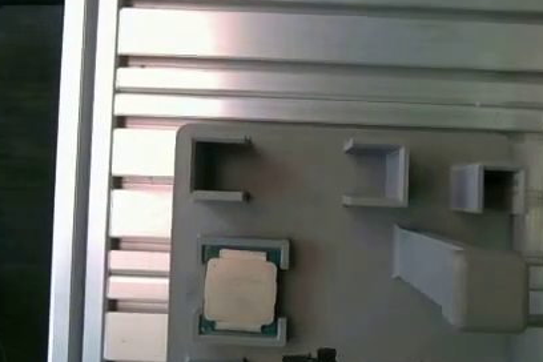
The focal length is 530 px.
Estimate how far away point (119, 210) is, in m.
0.345
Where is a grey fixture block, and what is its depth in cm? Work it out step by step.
Location: (478, 285)
Edge pixels: (450, 322), (467, 245)
Size in the image = √((467 - 450)² + (322 - 245)²) = 79 px
True size ≈ 3.0 cm
Depth = focal length · true size / size in the image = 530 · 3.0 / 79 = 20.1 cm
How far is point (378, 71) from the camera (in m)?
0.348
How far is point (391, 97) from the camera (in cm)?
34.7
